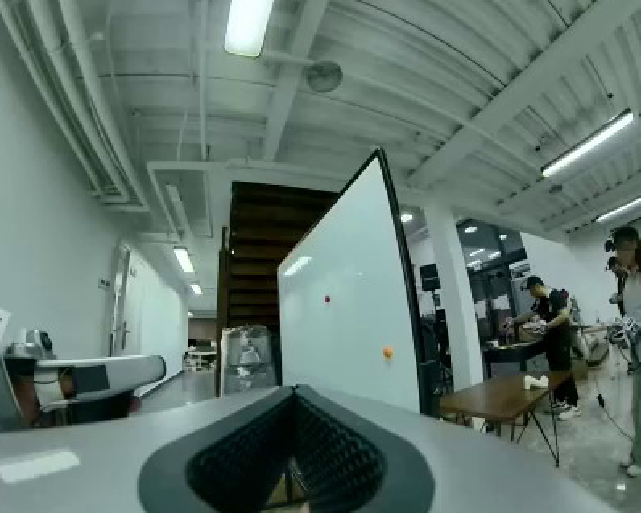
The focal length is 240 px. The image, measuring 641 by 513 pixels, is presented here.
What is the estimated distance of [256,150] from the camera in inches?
85.21

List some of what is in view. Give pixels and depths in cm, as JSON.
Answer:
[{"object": "whiteboard", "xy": [348, 293], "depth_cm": 80.0}]

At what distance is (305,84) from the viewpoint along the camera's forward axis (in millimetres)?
1588

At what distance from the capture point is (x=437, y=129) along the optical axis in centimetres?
209.3

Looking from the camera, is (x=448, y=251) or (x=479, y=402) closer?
(x=479, y=402)

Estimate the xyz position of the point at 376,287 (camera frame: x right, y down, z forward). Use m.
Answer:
(0.156, 0.084, 0.669)

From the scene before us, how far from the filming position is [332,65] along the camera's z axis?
1139mm

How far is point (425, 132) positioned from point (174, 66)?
2.15 m

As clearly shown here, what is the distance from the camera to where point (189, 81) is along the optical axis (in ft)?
4.52

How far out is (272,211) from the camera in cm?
268.9

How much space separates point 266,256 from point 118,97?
219.3 centimetres

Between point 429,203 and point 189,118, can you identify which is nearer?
point 189,118

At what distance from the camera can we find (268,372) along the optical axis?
234.0cm

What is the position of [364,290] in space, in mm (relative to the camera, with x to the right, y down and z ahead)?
(133, 100, 719)

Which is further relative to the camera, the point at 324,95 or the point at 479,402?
the point at 324,95

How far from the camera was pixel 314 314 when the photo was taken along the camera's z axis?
3.479ft

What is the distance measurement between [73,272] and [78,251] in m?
0.20

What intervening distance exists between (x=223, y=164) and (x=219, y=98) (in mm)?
537
